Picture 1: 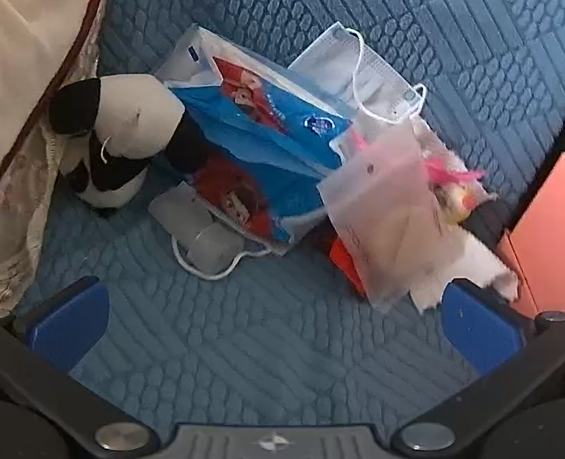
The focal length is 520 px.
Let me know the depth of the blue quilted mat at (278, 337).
That's 33.7cm.
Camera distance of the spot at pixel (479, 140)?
Roughly 37.6cm.
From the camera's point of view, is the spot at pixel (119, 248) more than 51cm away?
no
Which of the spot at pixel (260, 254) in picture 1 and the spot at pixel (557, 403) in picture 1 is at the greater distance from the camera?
The spot at pixel (260, 254) in picture 1 is further.
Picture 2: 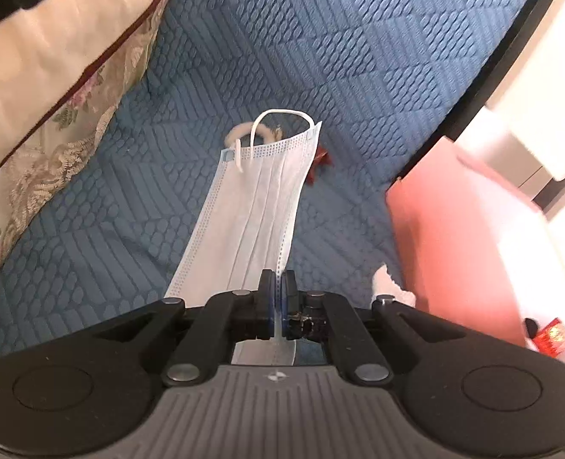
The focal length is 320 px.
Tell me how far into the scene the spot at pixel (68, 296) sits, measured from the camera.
Somewhere near 20.1cm.
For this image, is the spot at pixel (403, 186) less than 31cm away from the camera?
no
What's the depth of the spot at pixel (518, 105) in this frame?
Maybe 30.4cm.
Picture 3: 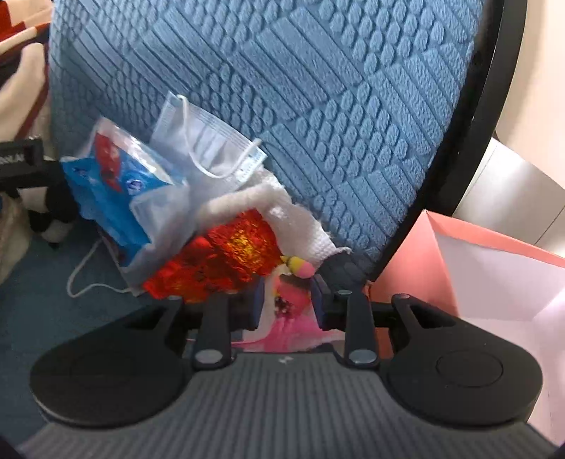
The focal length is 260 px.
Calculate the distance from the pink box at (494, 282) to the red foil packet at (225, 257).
Estimated: 23.7cm.
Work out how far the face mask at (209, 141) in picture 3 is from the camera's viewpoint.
The face mask at (209, 141) in picture 3 sits about 18.3cm away.
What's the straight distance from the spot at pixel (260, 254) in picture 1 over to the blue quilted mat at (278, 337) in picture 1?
It comes to 6.9cm.
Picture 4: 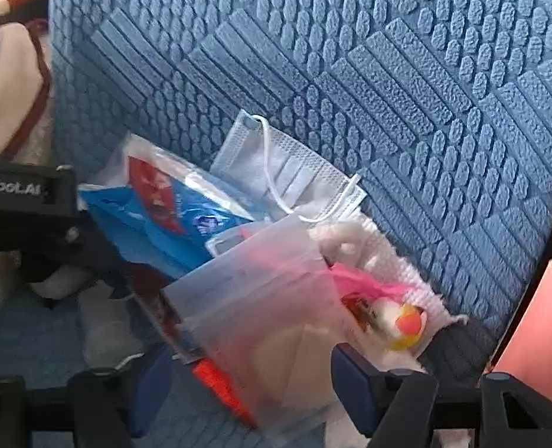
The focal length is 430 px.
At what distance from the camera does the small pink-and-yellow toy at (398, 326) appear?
That's 22.4cm.
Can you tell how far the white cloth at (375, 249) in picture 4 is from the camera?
I'd say 24.7cm.
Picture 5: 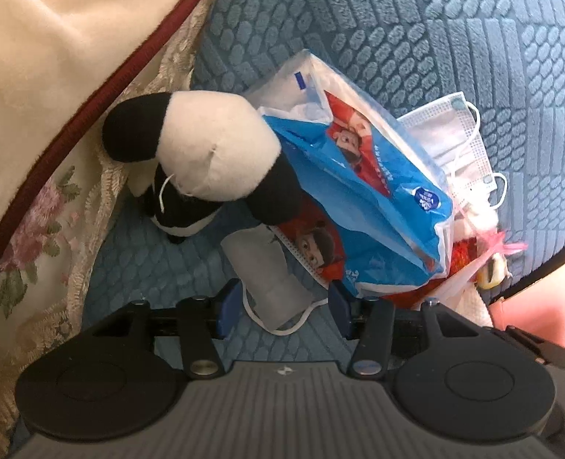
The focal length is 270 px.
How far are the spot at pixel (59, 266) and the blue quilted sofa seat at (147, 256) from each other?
Somewhere around 7.8cm.
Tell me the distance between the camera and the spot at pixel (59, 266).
Roughly 10.1cm.
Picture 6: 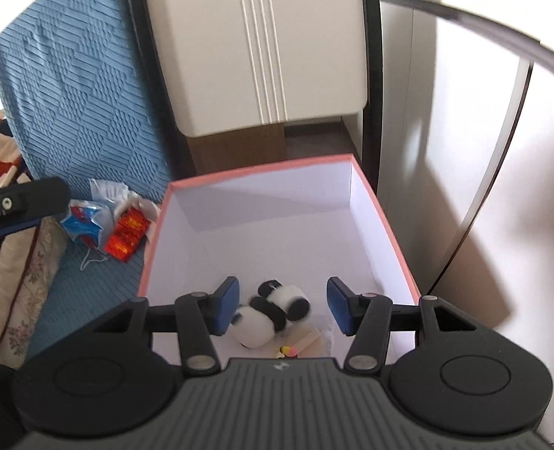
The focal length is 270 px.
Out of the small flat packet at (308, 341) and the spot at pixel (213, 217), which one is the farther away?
My answer is the spot at pixel (213, 217).
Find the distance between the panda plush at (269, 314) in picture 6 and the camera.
The camera is 32.1cm from the panda plush at (269, 314) in picture 6.
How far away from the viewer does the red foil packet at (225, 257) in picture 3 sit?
18.2cm or so.
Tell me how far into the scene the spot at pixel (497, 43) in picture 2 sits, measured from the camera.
Somewhere near 25.3cm.
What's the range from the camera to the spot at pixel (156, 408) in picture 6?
Around 4.2cm.
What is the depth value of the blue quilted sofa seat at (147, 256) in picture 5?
17.8cm, roughly.
